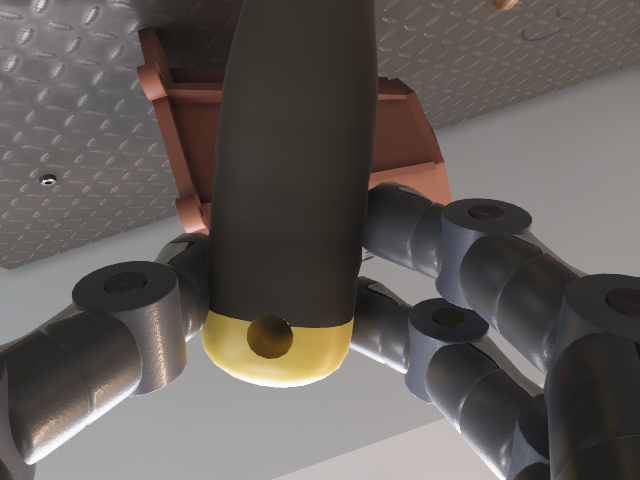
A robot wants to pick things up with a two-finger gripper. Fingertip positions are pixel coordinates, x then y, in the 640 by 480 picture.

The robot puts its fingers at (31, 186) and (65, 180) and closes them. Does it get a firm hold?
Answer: No

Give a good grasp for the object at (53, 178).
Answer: [[29, 180], [64, 175]]

